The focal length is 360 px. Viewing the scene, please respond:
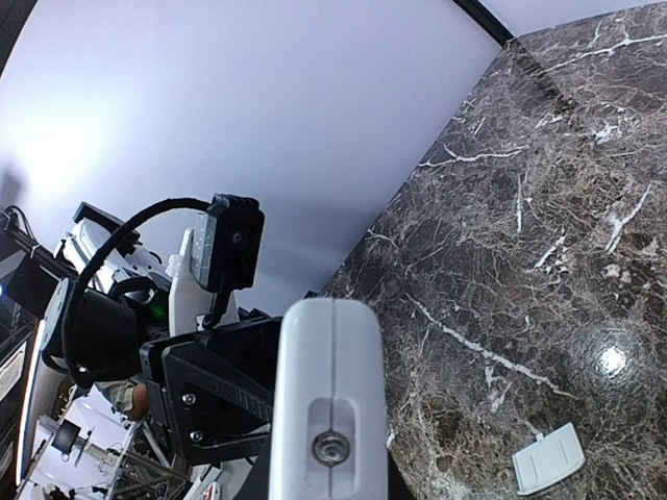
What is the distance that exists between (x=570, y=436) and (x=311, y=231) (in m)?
0.609

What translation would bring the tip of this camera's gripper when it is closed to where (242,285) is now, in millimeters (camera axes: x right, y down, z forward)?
(-47, -32, 109)

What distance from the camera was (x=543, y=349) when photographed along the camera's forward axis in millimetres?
231

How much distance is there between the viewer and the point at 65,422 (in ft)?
8.119

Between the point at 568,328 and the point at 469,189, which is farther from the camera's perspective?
the point at 469,189

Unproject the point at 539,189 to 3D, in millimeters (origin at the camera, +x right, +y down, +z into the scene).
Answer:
(228, -65, 327)

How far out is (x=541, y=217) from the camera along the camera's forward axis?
0.306m

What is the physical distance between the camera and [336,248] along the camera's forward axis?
743mm

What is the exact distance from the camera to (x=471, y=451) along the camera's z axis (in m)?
0.069

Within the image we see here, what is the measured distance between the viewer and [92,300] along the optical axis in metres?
0.208

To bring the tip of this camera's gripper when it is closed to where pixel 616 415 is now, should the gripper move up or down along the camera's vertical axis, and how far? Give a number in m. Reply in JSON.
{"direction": "down", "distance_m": 0.049}

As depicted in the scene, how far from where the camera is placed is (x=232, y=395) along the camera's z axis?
0.482 feet

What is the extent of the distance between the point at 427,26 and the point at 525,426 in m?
0.717

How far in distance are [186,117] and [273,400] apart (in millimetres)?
637

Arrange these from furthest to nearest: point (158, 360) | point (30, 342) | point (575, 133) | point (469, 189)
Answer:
point (30, 342)
point (469, 189)
point (575, 133)
point (158, 360)

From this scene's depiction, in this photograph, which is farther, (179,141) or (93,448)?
(93,448)

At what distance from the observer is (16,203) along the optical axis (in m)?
0.638

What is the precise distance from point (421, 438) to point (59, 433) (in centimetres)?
359.4

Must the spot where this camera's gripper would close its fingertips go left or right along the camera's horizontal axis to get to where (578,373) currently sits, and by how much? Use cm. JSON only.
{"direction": "right", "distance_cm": 17.5}

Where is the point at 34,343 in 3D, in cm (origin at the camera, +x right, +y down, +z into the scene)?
(-416.8, 133.4, 387.4)

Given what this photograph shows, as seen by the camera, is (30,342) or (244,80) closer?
(244,80)

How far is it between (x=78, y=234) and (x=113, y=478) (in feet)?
10.388

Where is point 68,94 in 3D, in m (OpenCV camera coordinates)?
(-0.545, -0.334, 0.577)

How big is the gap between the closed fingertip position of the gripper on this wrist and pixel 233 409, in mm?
97

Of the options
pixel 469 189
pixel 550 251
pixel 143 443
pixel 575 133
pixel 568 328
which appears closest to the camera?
pixel 568 328

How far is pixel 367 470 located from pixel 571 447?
21.5cm

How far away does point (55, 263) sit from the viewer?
27.11 inches
